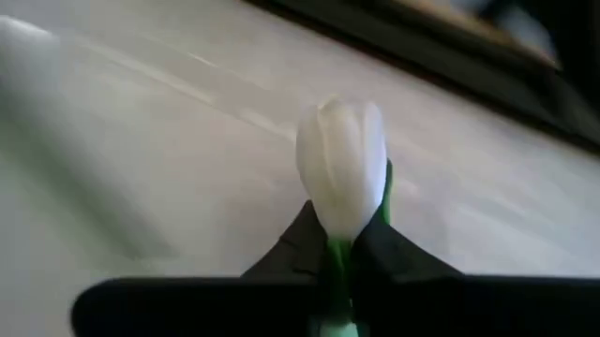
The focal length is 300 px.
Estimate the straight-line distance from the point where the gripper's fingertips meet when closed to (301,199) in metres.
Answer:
0.045

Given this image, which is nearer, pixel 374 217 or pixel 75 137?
pixel 374 217

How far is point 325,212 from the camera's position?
8.8cm

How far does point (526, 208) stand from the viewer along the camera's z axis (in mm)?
144

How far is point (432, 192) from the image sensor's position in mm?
148

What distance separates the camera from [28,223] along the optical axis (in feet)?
0.534

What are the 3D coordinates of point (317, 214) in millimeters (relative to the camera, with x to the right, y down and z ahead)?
(6, 14, 90)

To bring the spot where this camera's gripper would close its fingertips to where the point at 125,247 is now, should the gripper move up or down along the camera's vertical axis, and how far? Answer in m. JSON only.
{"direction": "down", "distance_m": 0.024}

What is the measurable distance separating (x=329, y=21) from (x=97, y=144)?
13.9cm

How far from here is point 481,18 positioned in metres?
0.144

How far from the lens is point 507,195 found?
0.145 meters

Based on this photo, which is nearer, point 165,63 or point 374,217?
point 374,217

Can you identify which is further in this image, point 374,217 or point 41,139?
point 41,139

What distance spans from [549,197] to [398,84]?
0.295ft

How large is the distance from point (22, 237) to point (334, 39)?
198 millimetres

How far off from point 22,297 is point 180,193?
102 mm

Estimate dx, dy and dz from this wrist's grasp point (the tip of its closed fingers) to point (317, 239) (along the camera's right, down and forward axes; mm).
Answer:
(-6, 0, -34)

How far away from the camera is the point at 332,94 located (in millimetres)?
156

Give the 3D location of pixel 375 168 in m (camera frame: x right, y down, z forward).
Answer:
(0.023, 0.001, 0.091)

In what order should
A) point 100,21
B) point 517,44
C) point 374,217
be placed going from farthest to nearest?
point 100,21 → point 517,44 → point 374,217

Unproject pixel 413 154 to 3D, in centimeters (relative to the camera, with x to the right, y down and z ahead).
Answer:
(5.7, -0.6, 15.0)

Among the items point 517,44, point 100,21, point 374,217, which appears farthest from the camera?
point 100,21

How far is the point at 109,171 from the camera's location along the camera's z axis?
0.162 metres

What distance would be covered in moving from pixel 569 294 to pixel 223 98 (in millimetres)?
153

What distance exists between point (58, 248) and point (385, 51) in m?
0.201

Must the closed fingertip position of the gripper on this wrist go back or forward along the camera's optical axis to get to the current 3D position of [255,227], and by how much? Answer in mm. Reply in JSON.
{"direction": "forward", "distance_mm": 44}

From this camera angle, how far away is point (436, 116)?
15.1cm
